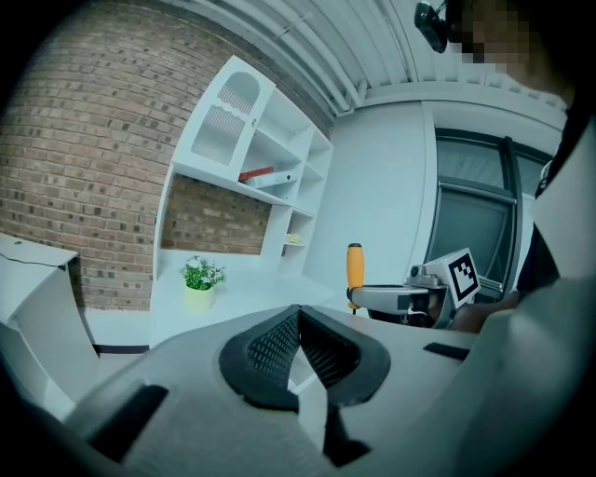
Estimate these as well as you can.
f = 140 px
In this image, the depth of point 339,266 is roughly 123.8 centimeters.
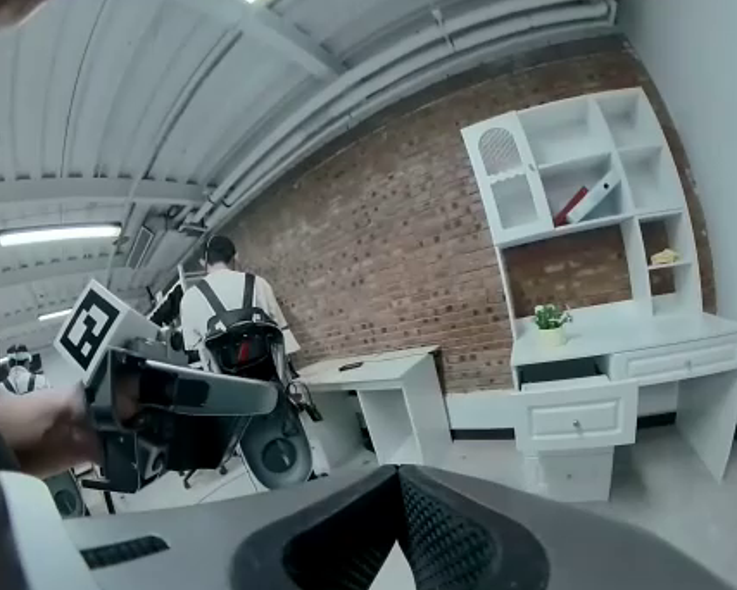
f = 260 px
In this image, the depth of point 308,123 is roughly 188.6 centimeters.
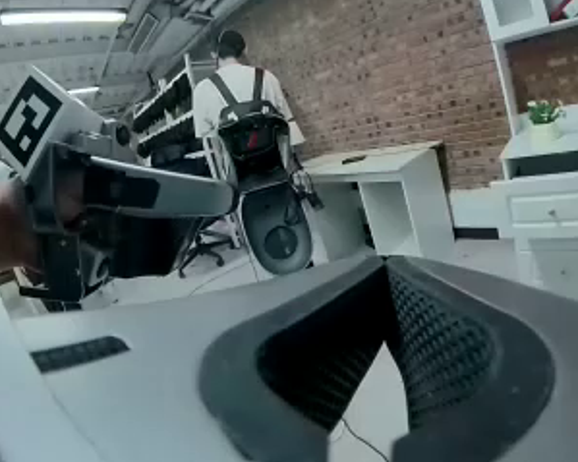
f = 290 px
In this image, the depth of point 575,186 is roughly 59.7 centimeters.
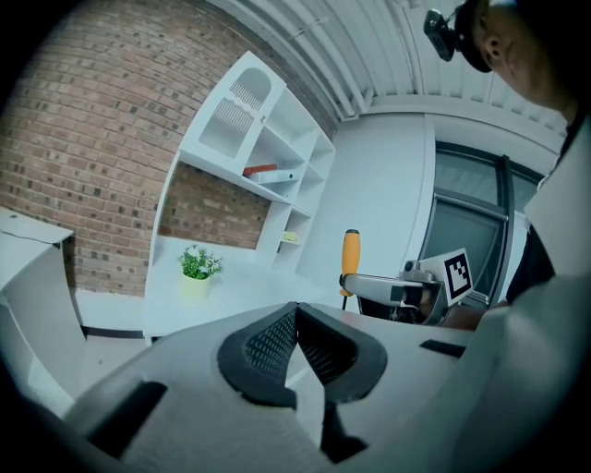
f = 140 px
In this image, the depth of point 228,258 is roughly 88.9 centimeters.
